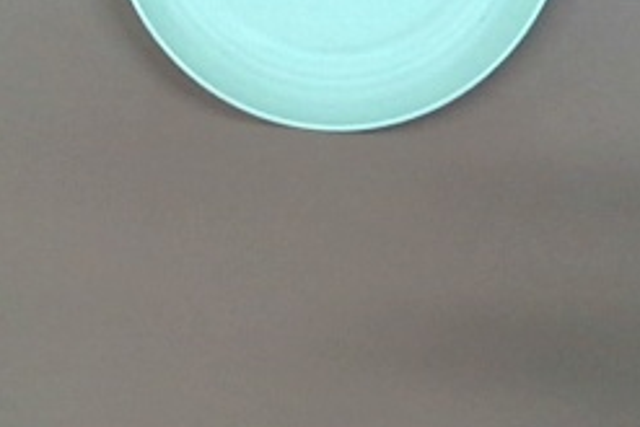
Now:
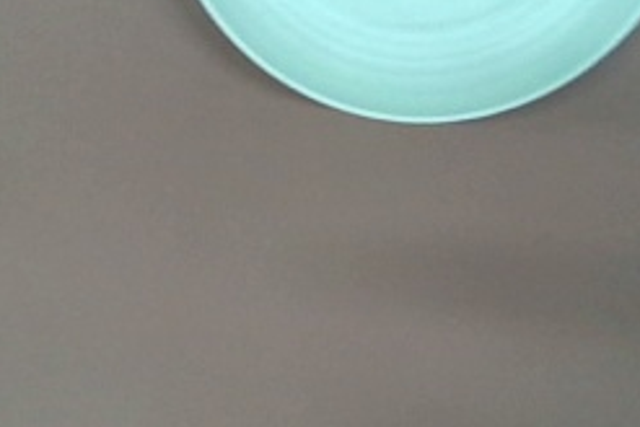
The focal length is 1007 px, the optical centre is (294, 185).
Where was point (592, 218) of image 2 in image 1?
[504, 214]
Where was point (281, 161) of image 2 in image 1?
[226, 174]
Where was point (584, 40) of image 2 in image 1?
[482, 54]
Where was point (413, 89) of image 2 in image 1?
[338, 103]
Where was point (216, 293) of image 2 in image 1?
[174, 298]
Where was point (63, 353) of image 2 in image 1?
[37, 360]
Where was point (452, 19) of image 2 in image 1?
[368, 41]
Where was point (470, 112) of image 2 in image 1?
[388, 121]
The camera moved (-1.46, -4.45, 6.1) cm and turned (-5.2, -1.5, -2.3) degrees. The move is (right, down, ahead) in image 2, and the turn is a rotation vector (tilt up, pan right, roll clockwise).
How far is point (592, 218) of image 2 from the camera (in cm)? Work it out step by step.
In image 1: (504, 214)
Lens distortion: small
Without the rotation = (504, 214) rotated by (5.2, 1.5, 2.3) degrees = (532, 131)
Disparity in y = 131 - 218 = -87 px
Pixels from centre = 131 - 185 = -54 px
Depth = (focal length * move down - pixels from centre * move ahead) / disparity = (1007 * (-4.45) - (-54) * 6.1) / (-87) = (-4481.15 - (-329.4)) / (-87) = -4151.75 / (-87) = 47.7 cm
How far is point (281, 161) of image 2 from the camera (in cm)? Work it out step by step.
In image 1: (226, 174)
Lens distortion: small
Without the rotation = (226, 174) rotated by (5.2, 1.5, 2.3) degrees = (255, 80)
Disparity in y = 80 - 161 = -81 px
Pixels from centre = 80 - 185 = -105 px
Depth = (focal length * move down - pixels from centre * move ahead) / disparity = (1007 * (-4.45) - (-105) * 6.1) / (-81) = (-4481.15 - (-640.5)) / (-81) = -3840.65 / (-81) = 47.4 cm
